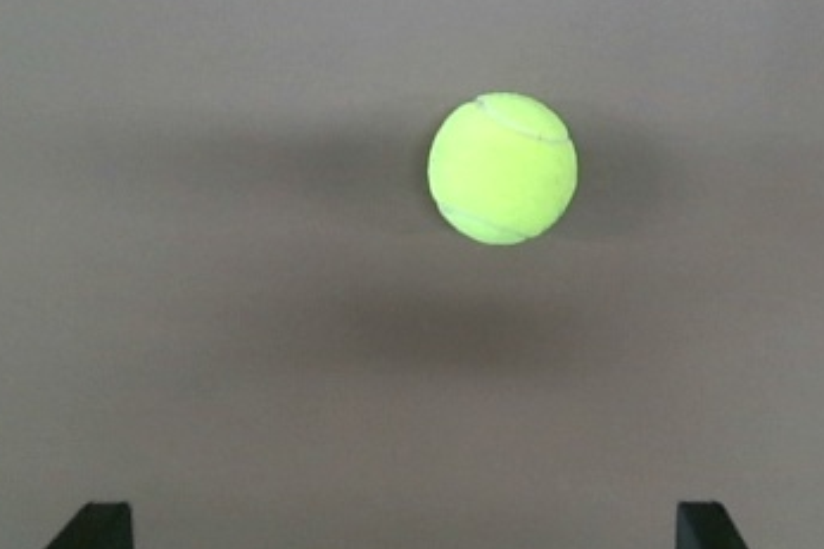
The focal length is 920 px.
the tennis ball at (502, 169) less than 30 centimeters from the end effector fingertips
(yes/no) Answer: Yes.
